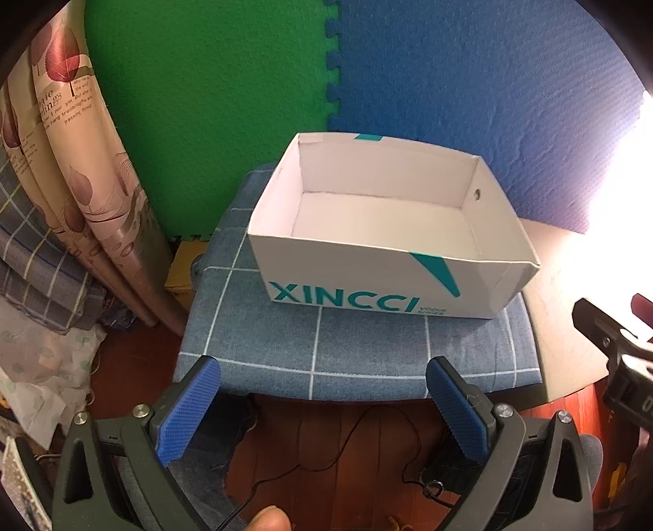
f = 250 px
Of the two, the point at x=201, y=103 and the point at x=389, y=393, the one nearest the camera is the point at x=389, y=393.
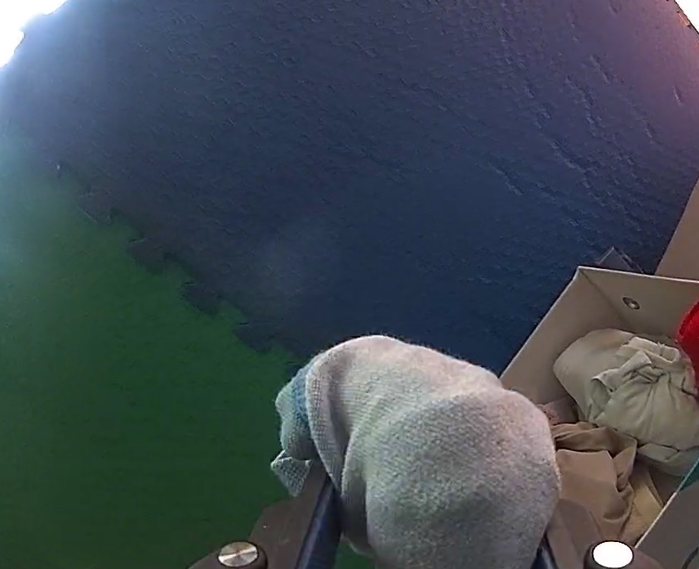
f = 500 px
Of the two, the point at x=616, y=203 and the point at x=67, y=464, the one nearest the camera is the point at x=67, y=464.
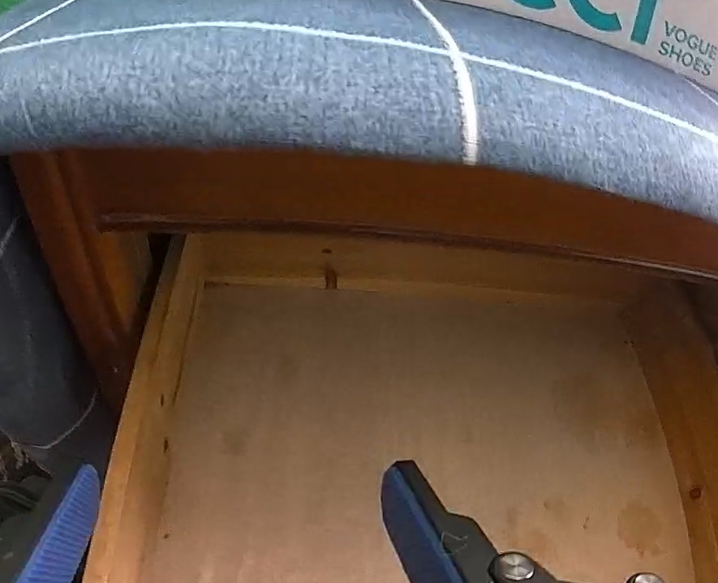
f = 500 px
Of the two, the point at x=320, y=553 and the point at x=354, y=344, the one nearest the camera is the point at x=320, y=553.
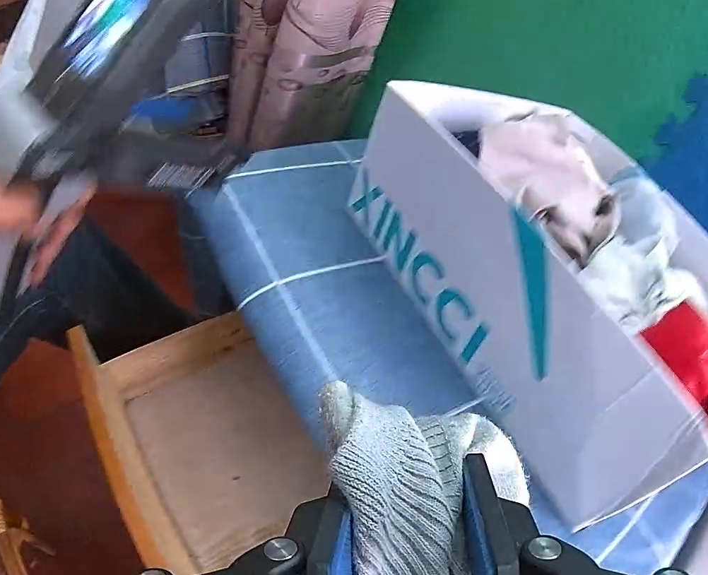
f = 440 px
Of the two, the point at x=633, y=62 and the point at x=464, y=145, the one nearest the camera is the point at x=464, y=145.
